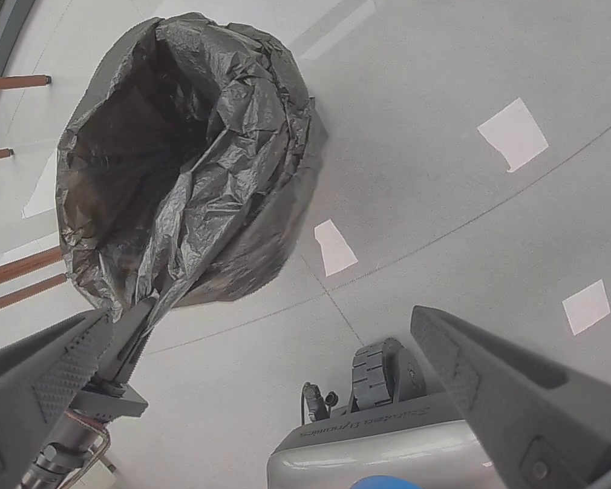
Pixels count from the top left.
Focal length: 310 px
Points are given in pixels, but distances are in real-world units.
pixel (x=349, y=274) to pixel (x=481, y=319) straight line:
21.6cm
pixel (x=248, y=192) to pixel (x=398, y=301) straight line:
37.1cm
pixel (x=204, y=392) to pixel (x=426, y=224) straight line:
66.0cm
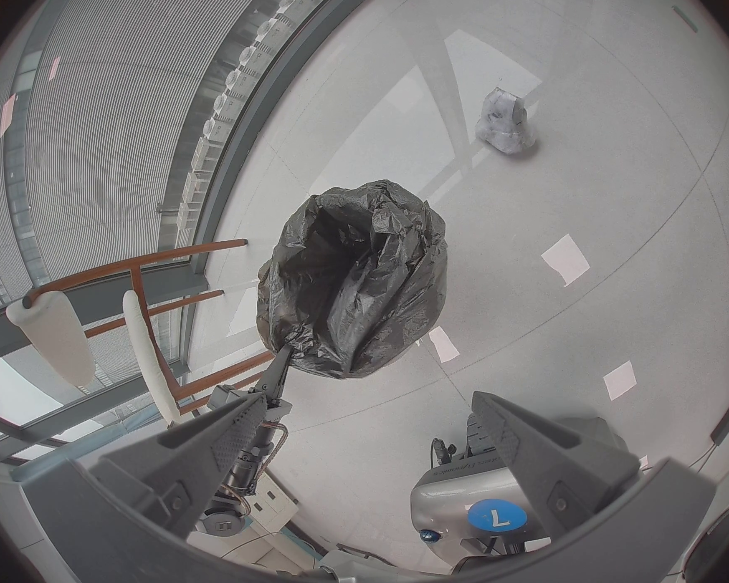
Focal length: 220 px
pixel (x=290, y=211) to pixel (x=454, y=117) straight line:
47.3cm
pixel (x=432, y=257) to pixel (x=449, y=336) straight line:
29.7cm
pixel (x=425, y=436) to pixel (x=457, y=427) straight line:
10.6cm
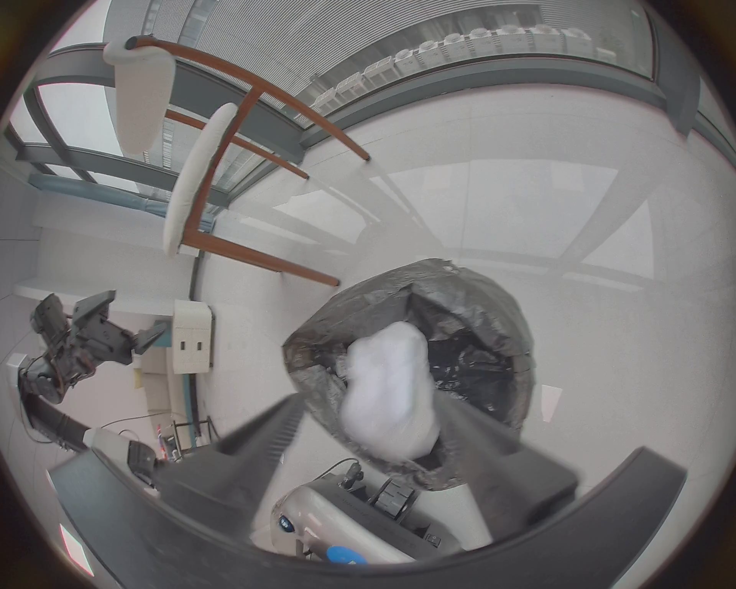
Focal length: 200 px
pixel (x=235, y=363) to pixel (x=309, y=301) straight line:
81.7cm
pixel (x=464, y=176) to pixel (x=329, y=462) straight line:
90.0cm
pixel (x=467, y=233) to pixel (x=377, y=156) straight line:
39.3cm
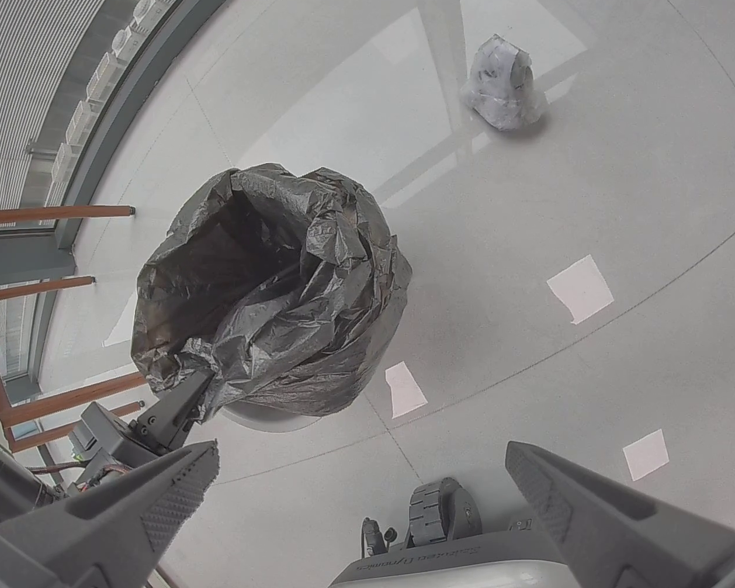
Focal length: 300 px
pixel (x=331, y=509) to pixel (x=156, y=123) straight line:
94.6cm
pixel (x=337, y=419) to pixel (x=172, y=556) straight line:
136.5cm
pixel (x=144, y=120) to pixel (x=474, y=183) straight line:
77.5cm
